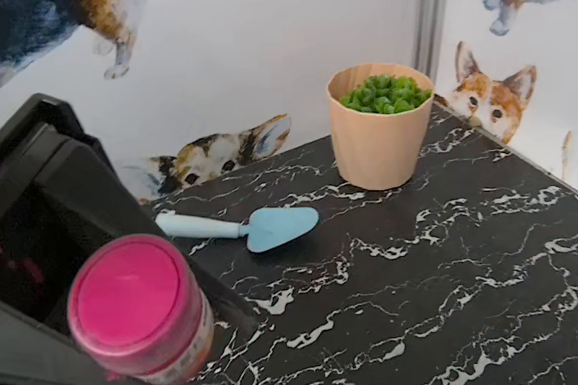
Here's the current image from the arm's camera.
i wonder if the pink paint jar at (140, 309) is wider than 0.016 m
Yep

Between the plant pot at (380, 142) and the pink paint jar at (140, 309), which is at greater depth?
The plant pot is more distant.

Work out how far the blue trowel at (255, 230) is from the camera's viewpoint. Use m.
It's roughly 0.608 m from the lens.

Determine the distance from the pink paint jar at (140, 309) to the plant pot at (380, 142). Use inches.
I'd say 19.9 in.

